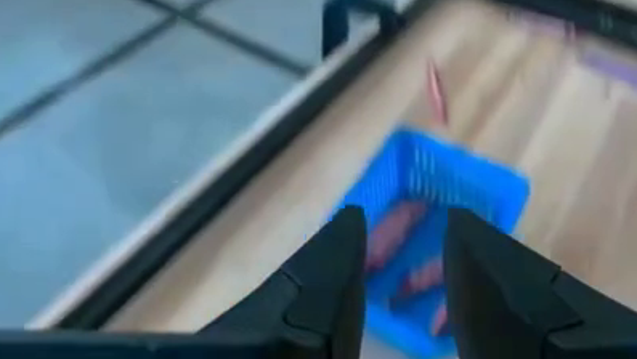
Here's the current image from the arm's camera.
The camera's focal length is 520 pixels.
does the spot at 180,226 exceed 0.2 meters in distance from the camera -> Yes.
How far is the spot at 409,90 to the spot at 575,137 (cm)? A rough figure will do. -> 17 centimeters.
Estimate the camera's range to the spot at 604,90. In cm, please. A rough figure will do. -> 53 centimeters.
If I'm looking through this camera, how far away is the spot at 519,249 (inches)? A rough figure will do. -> 3 inches.
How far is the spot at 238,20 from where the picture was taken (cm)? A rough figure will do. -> 214 centimeters.
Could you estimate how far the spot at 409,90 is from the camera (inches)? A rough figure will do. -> 21 inches.
